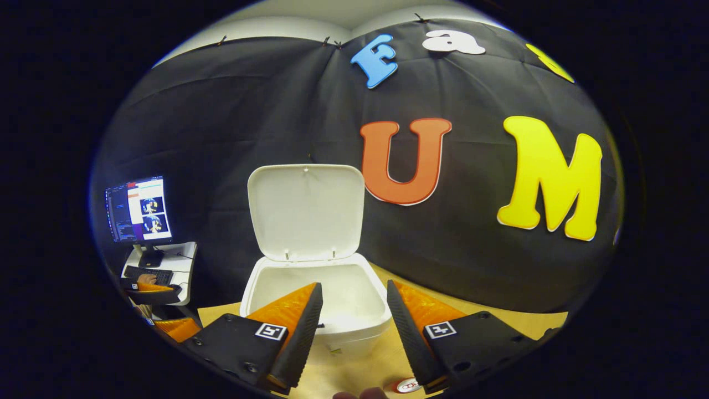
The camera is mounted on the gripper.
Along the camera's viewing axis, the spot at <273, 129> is 59.5 cm out.
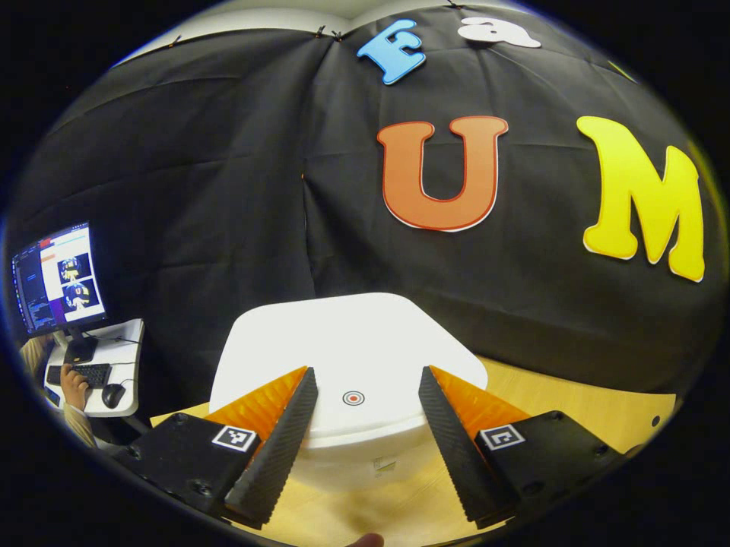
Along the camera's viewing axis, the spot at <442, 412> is 9.7 cm out.
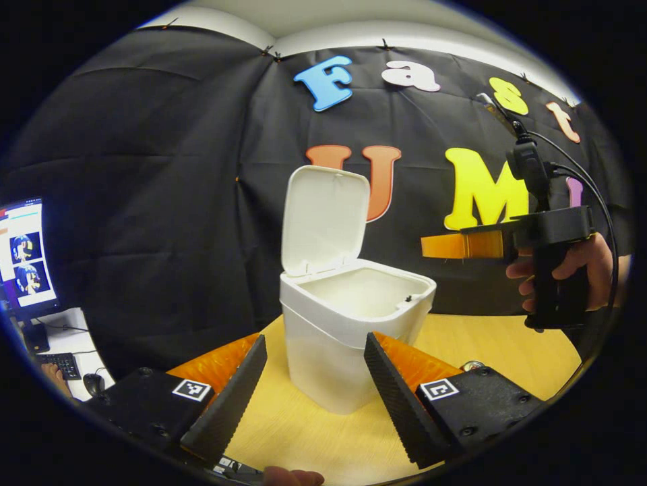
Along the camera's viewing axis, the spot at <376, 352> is 11.3 cm out.
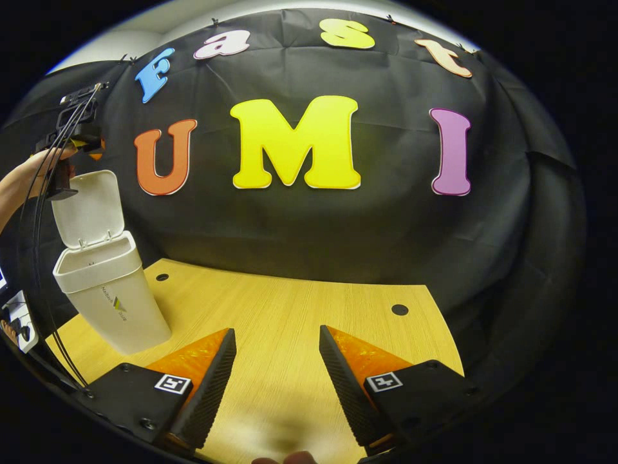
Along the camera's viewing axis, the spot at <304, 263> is 64.2 cm out.
